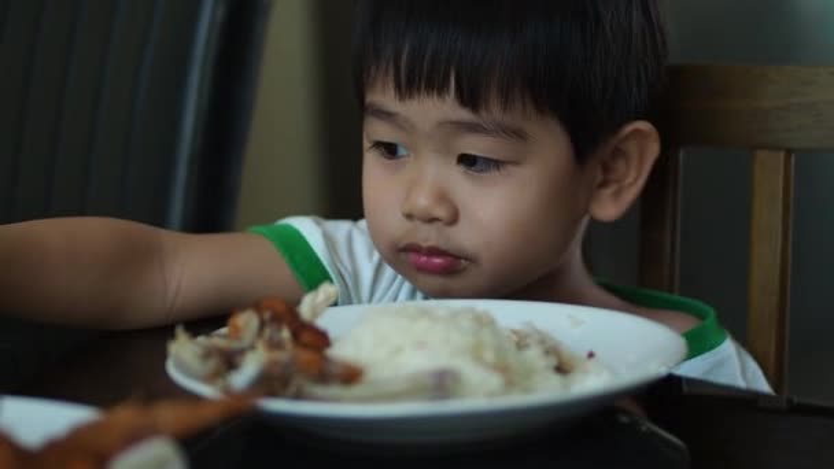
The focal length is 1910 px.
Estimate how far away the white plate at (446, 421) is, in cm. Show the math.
Opposite edges: (257, 408), (683, 343)
Actual size ≈ 14.2 cm
Size in pixels = √((683 − 257)² + (408 − 343)²) = 431 px
Depth = focal length × actual size ÷ size in pixels = 1910 × 14.2 ÷ 431 = 62.9 cm
